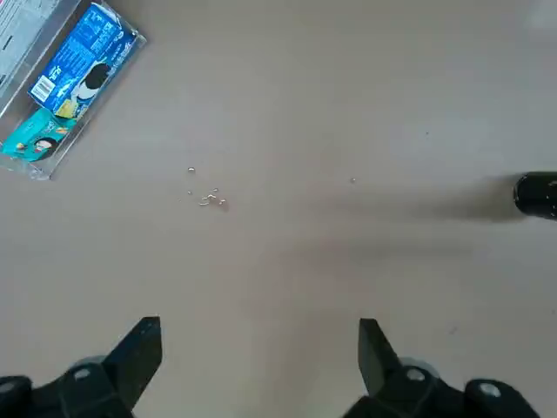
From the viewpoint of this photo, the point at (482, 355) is 68.6 cm away.
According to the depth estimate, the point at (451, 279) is 66.2 cm from the camera.
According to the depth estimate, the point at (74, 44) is 51.9 cm from the camera.
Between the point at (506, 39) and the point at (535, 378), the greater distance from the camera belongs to the point at (535, 378).
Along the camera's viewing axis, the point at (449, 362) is 68.6 cm out.
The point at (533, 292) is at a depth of 67.0 cm.
